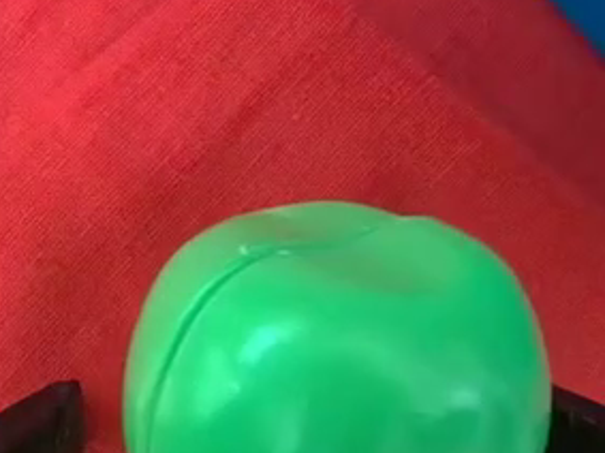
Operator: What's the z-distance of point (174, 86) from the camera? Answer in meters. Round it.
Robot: 0.11m.
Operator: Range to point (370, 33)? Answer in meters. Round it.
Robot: 0.11m.
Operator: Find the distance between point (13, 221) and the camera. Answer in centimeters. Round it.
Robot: 10cm.
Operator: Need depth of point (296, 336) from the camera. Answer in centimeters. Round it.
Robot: 7cm.
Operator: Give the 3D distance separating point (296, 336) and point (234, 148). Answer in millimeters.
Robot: 49mm.
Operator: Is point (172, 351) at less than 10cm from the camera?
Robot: Yes.
